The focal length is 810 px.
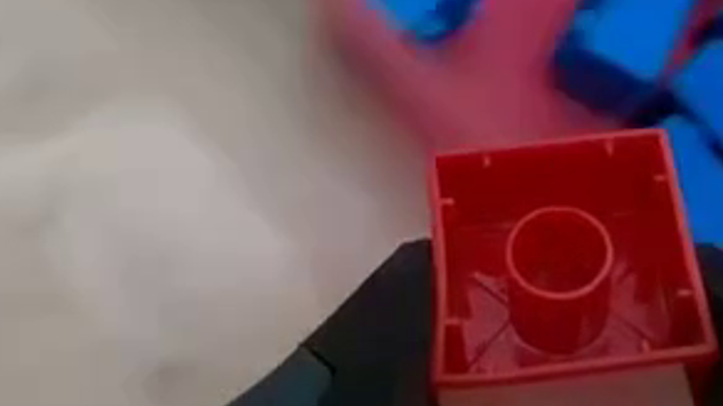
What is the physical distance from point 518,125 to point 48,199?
11.7 centimetres

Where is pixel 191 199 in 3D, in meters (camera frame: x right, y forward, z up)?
(-0.040, 0.204, 0.001)

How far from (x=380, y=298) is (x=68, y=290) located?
0.129 m

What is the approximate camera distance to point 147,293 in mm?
200

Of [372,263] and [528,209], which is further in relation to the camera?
[372,263]

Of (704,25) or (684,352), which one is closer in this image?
(684,352)

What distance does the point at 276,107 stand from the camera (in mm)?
209

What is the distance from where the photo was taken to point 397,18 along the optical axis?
0.599 feet

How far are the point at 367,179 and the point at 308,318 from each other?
0.037 meters

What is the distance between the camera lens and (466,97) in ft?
0.690

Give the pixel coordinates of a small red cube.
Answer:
(565, 288)

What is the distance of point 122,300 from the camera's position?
200mm

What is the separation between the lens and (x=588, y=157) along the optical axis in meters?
0.095

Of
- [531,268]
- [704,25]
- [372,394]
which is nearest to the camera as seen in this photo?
[372,394]

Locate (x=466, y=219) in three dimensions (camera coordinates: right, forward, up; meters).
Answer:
(0.013, 0.100, -0.002)

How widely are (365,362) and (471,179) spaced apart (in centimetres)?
3.1

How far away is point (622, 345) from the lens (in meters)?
0.090

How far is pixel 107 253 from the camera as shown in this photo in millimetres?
201
